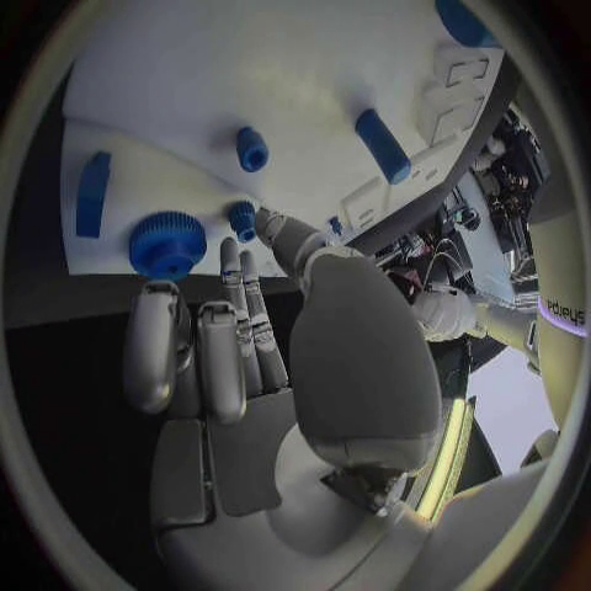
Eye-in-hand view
What's the range from the camera to pixel column 410, row 191? Report lengths in millimetres.
Maybe 206 mm.

Of the cylinder located at column 382, row 147 and the small blue peg located at column 241, row 221, which sits deeper in the scene?
It's the small blue peg.

Give me the depth of pixel column 288, row 138. Report lengths in millimetres.
Estimated at 75 mm.

So is pixel column 382, row 185 further from the camera than 87 mm, would you say?
Yes

depth of the blue gear located at column 166, row 241
Report lengths in millimetres.
93 mm.

Estimate the distance that separates pixel column 222, row 201 and pixel column 382, row 185. Report lengths in millimetres.
That's roughly 173 mm.

Can you tell how far pixel column 420, row 187 is from the camera? Report lengths in millimetres.
Depth: 206 mm.

